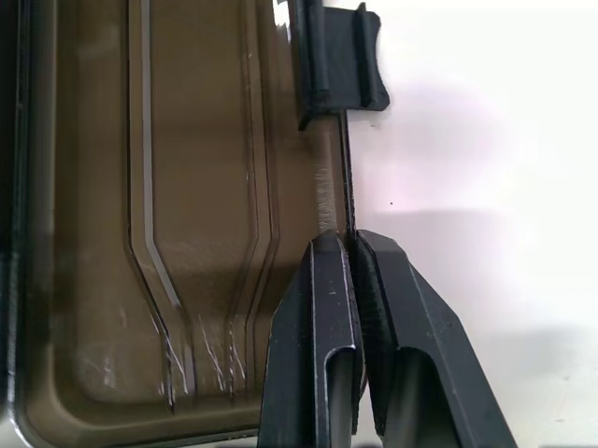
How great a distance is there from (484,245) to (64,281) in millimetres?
118

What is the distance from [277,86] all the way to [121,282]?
70 mm

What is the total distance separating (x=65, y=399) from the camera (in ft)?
0.283

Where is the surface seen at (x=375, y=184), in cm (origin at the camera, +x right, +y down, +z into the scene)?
(2.5, -1.2, 11.4)

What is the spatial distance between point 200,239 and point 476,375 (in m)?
0.071

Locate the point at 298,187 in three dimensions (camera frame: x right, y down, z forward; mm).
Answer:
(1, -10, 105)

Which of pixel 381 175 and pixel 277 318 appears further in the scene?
pixel 381 175

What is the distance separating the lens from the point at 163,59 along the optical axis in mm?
105

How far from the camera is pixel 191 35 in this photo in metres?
0.108

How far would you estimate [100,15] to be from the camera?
0.104 meters

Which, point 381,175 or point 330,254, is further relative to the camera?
point 381,175

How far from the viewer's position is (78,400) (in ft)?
0.286

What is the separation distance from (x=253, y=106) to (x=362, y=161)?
3.7cm

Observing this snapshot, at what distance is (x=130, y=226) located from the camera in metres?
0.097

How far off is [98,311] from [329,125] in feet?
0.263

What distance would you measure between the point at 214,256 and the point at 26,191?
0.049 m

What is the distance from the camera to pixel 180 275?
96mm

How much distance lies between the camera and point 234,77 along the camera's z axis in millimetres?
108

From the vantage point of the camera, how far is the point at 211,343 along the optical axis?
0.095 metres

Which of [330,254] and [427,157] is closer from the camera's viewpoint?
[330,254]

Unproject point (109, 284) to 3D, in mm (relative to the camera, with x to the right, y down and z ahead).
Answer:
(-47, 16, 93)
